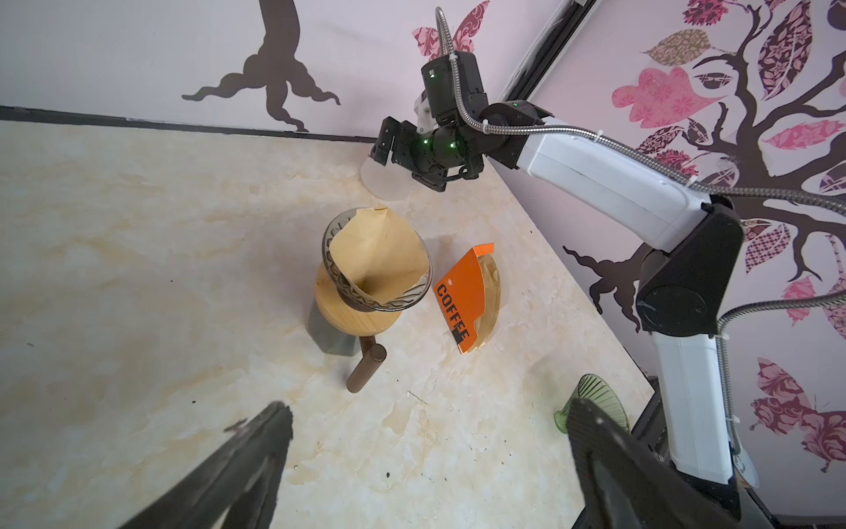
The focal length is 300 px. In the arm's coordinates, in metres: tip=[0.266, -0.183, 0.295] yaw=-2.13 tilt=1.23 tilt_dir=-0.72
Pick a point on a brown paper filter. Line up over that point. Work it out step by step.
Brown paper filter: at (377, 248)
Going straight down, the gripper lands at: (303, 497)
Gap right in the picture ≈ 0.009 m
Gap up in the picture ≈ 0.190 m
Picture right, in the arm's axes = (cos(yaw), sin(yaw)) = (cos(-2.13), sin(-2.13)) = (-0.531, -0.848)
Picture up, in the arm's axes = (-sin(yaw), cos(yaw)) = (0.848, -0.531)
Move = gap right × picture right + gap up × picture up = 0.009 × (-0.531, -0.848) + 0.190 × (0.848, -0.531) = (0.156, -0.109) m
Target = tip + move = (0.266, -0.183) + (0.156, -0.109) = (0.422, -0.292) m
Length of the move = √(0.156² + (-0.109)²) = 0.190 m
Lined up already (within 0.02 m)? 0.190 ≥ 0.02, so no
